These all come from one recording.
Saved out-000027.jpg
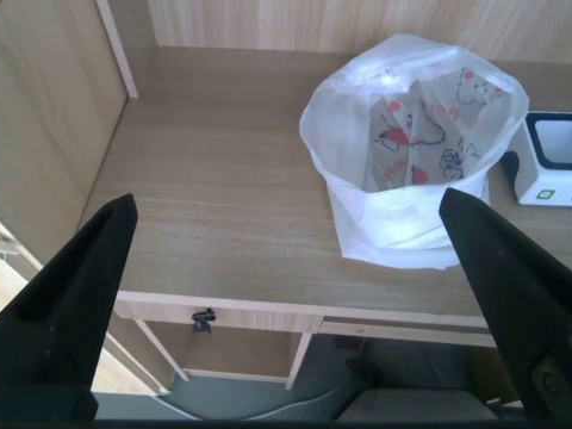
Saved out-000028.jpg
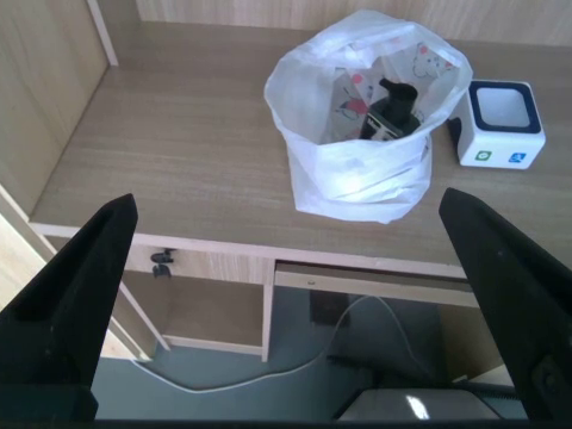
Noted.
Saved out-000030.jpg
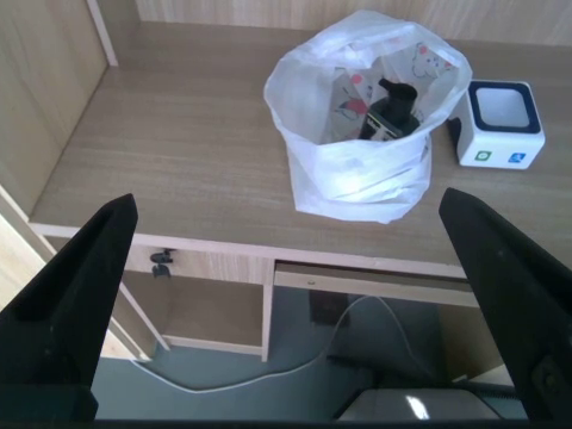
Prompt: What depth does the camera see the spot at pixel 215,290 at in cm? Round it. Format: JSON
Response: {"value_cm": 106}

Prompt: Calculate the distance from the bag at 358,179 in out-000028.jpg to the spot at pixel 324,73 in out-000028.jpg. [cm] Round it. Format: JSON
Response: {"value_cm": 26}

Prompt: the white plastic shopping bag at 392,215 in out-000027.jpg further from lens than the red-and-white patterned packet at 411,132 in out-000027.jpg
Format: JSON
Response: {"value": false}

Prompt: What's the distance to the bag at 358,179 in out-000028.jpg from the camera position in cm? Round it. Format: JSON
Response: {"value_cm": 45}

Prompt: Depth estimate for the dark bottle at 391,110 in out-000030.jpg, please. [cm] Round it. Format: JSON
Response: {"value_cm": 46}

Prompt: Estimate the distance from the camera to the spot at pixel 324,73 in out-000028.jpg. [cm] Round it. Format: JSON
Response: {"value_cm": 64}

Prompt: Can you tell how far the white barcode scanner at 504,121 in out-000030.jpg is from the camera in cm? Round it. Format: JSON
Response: {"value_cm": 54}

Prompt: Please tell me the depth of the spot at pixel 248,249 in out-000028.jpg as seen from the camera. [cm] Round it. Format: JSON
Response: {"value_cm": 48}

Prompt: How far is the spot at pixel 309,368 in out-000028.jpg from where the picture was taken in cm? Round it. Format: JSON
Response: {"value_cm": 105}

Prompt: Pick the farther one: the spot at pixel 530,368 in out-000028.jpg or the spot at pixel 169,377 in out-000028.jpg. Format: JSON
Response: {"value": "spot at pixel 169,377 in out-000028.jpg"}

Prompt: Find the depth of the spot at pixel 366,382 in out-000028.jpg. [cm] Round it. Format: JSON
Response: {"value_cm": 105}

